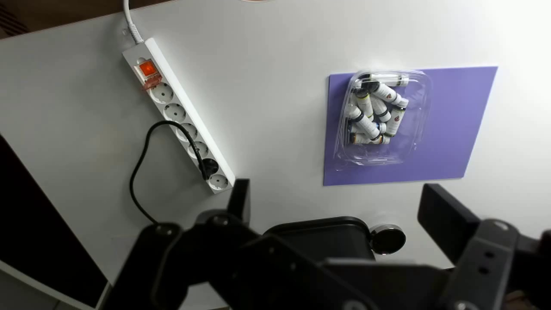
Pick the farther one: the spot at pixel [281, 16] or the spot at pixel [297, 155].
[A] the spot at pixel [281, 16]
[B] the spot at pixel [297, 155]
B
If I drew a straight line from the purple mat @ [456, 125] to the table @ [276, 99], how long would it be?
[A] 0.629 m
[B] 0.387 m
B
Work out how far the table @ [276, 99] is from the camera's viewpoint.
[A] 1.024 m
[B] 0.605 m
B
